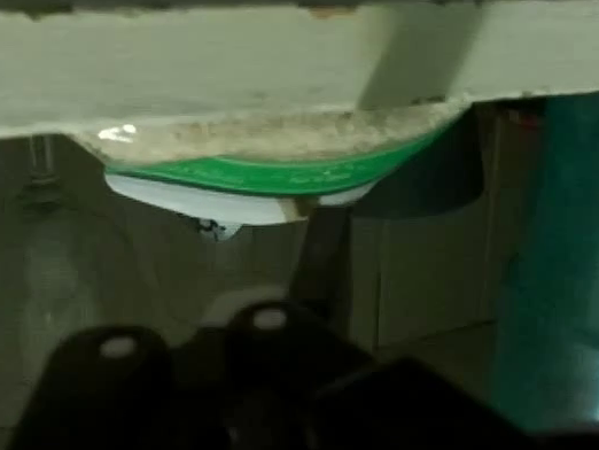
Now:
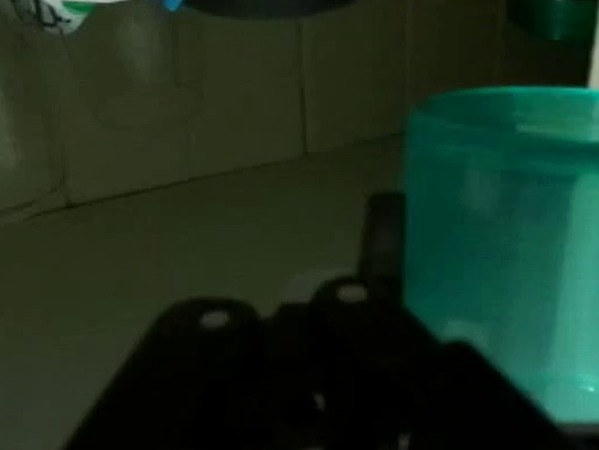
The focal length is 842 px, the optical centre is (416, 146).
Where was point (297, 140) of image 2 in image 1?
[369, 333]
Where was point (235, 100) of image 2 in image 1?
hidden
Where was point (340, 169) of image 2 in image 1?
hidden
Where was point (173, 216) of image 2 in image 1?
hidden
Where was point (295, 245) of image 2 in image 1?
out of view
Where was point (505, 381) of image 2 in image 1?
on the gripper
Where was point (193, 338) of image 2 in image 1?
on the gripper
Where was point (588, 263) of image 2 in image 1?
out of view
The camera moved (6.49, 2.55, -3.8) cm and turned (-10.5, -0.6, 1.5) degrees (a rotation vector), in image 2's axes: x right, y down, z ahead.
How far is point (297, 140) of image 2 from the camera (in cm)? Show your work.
In image 1: (369, 333)
Lens distortion: small
Corrected for the turn = (369, 333) rotated by (10.5, 0.6, -1.5) degrees = (382, 177)
Shift in x = 382 − 297 = 85 px
Pixels from centre = 382 − 416 = -34 px
Depth = (focal length × move right − pixels from centre × move ahead) / shift = (842 × 6.49 − (-34) × (-3.8)) / 85 = (5464.58 − 129.2) / 85 = 5335.38 / 85 = 62.8 cm
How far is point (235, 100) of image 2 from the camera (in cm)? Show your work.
In image 1: hidden, so can't triangulate
Depth ≈ 58.4 cm
